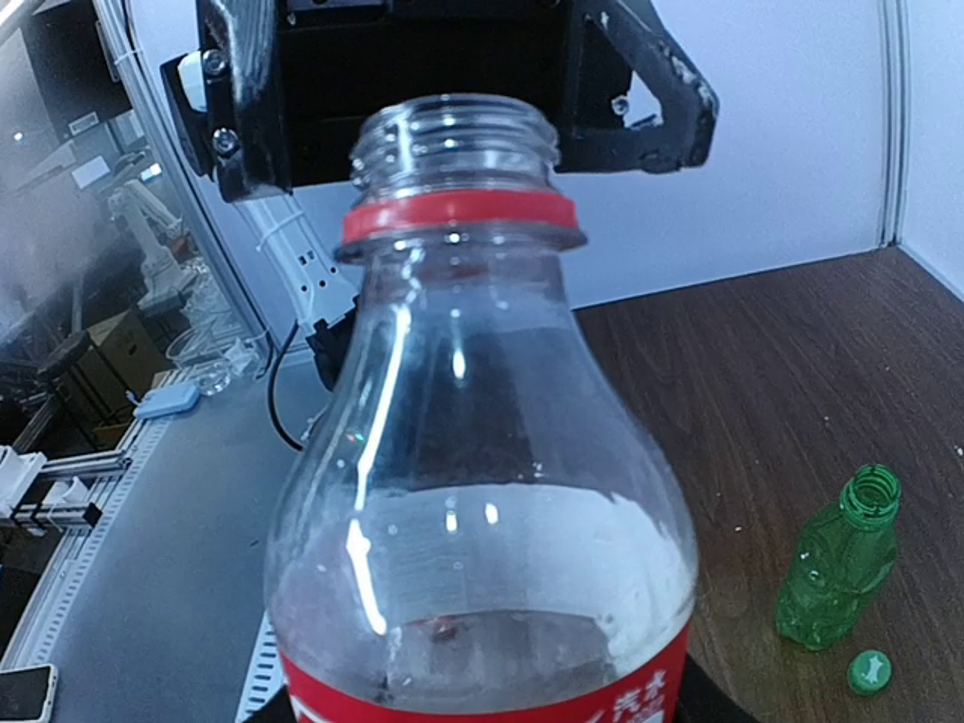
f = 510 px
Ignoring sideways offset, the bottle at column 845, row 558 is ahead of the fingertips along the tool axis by 8.3cm.
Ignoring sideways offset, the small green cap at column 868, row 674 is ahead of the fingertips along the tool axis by 6.0cm.
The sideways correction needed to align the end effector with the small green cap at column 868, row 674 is 24.2cm to the right.
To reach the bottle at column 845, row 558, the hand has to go right.
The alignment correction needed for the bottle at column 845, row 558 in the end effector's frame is 17.9cm to the right and 8.7cm down.
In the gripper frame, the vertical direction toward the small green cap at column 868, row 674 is down.
